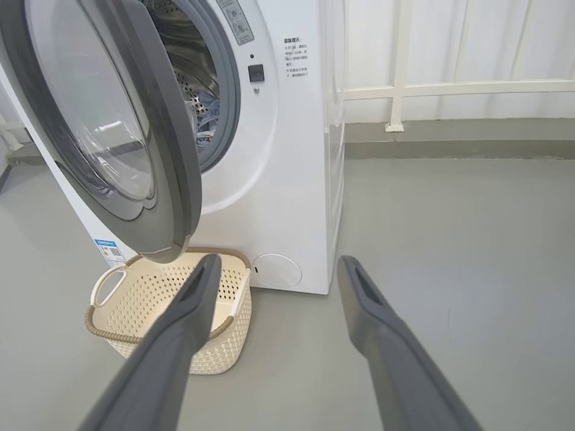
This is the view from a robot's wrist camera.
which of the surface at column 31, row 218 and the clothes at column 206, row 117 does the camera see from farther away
surface at column 31, row 218
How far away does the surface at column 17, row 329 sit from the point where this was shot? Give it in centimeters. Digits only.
64.5
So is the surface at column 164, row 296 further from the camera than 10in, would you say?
yes
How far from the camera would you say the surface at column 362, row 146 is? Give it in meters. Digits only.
1.154
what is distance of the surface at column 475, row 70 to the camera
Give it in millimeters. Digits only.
1070
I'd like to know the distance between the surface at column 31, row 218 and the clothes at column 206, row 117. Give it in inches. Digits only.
41.8
